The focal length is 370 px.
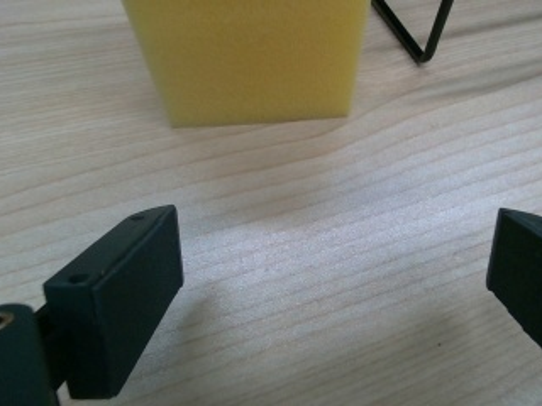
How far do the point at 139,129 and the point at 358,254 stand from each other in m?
0.093

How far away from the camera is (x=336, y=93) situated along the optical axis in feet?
0.433

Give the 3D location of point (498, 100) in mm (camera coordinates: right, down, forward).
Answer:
(96, -43, 147)

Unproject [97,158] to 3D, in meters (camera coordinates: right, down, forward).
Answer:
(-0.062, -0.016, 0.137)

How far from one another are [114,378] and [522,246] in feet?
0.279

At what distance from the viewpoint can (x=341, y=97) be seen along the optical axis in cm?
13.4

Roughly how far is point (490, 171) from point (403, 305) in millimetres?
63

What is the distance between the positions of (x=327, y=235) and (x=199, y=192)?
1.83 inches

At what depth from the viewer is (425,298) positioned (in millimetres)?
108

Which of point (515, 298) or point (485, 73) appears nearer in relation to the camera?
point (515, 298)

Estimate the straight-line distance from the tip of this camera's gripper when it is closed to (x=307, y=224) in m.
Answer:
0.011

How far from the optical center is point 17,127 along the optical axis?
145 millimetres

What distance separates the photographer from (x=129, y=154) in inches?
5.41

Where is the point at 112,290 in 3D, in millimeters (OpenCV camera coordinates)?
(-27, 15, 66)

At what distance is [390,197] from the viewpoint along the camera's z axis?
0.412 ft

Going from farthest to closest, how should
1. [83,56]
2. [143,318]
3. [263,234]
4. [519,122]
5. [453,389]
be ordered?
[83,56], [519,122], [263,234], [453,389], [143,318]

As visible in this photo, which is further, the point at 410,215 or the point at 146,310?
the point at 410,215

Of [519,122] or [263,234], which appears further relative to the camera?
[519,122]

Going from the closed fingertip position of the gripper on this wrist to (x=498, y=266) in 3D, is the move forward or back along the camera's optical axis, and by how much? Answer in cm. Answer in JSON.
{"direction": "back", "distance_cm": 2.9}

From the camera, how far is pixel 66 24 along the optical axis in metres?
0.176

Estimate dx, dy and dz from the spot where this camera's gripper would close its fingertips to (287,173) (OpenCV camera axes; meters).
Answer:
(-0.012, -0.018, 0.019)

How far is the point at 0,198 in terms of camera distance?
130mm

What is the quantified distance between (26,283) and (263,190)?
0.077 metres

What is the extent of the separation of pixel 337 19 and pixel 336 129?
0.043 m

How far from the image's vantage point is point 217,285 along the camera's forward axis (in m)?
0.113

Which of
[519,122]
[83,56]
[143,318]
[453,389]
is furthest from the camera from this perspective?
[83,56]

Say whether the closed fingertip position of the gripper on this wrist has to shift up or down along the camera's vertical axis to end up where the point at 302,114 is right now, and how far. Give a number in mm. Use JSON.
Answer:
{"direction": "up", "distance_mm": 41}
